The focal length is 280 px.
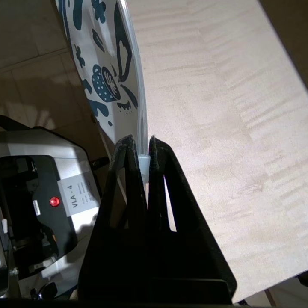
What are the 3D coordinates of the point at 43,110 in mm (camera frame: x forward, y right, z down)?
(1031, -432, -173)

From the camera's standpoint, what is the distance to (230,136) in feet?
0.938

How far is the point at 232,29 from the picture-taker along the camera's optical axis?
31.3 centimetres

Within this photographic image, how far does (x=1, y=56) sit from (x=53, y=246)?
81.2cm

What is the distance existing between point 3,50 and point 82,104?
411 mm

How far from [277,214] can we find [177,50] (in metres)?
0.192

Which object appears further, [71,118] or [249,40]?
[71,118]

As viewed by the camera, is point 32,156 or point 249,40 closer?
point 249,40

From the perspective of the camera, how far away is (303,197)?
285mm

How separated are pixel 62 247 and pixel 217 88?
61.1 centimetres

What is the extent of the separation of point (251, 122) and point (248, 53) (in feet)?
0.256

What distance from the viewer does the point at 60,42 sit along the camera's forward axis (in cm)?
110.9

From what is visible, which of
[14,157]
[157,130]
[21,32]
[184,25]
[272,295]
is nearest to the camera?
[157,130]

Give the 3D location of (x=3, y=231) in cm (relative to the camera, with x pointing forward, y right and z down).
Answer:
(37.5, -21.9, 11.3)

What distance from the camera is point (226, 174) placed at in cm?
27.7

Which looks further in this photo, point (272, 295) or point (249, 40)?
point (272, 295)

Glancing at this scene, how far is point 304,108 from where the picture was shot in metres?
0.307

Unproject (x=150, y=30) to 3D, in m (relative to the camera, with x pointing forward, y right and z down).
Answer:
(0.296, -0.005, -0.133)

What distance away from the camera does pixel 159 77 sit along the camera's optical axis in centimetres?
28.7

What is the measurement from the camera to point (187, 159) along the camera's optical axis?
0.896 feet

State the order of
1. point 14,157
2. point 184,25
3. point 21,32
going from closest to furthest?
1. point 184,25
2. point 14,157
3. point 21,32

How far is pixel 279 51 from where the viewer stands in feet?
1.040

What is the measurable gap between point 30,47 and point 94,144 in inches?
19.78
